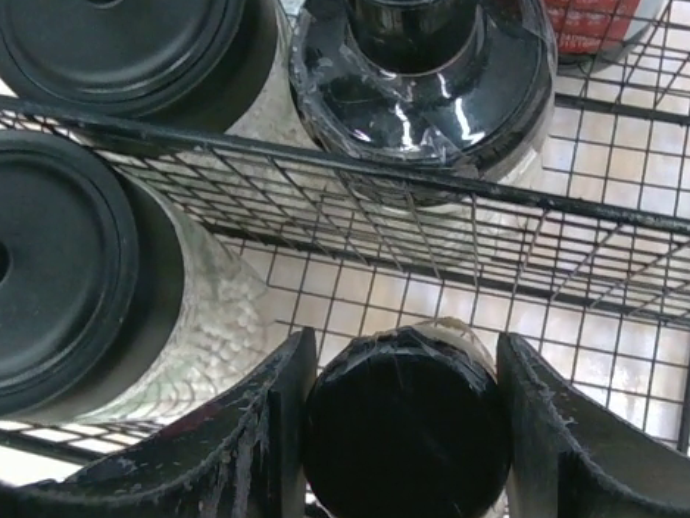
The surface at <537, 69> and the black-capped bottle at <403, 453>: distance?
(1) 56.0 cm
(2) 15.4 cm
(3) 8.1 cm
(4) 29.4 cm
3
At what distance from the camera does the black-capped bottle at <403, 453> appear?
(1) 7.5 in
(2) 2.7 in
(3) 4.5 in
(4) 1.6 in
3
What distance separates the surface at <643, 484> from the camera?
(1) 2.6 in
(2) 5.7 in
1
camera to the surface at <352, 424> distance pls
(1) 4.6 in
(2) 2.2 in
1
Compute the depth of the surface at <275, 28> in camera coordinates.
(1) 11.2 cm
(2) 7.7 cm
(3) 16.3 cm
3
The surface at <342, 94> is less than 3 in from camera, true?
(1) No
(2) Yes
1
